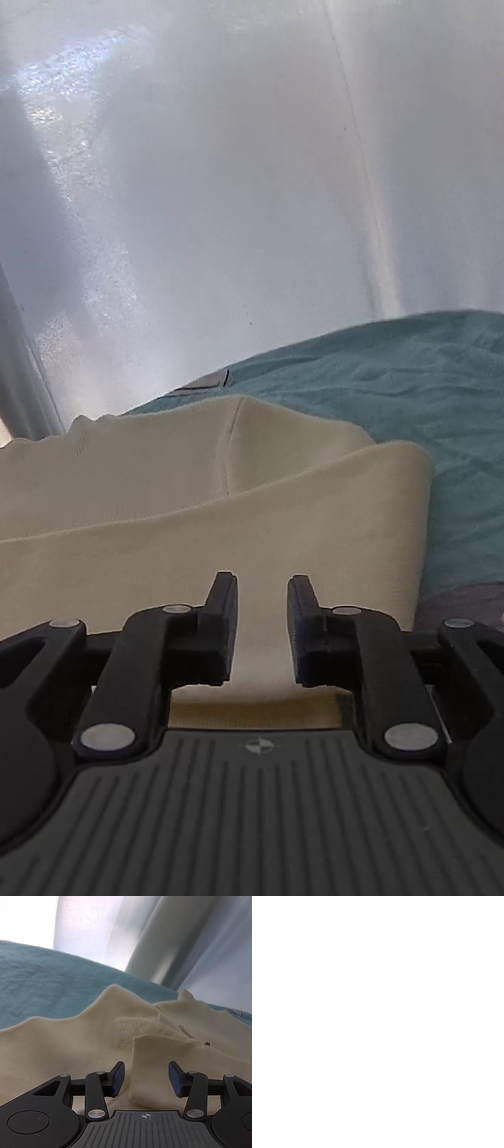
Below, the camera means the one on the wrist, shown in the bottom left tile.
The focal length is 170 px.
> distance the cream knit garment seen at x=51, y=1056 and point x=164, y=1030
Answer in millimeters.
~126 mm
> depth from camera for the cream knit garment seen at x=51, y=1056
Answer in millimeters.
Roughly 160 mm.
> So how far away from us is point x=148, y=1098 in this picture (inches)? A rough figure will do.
6 in, roughly.
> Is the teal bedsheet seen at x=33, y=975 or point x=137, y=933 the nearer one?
The teal bedsheet seen at x=33, y=975, it seems.
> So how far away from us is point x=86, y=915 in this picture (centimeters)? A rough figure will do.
About 28 cm.
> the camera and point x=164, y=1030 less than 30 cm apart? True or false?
true
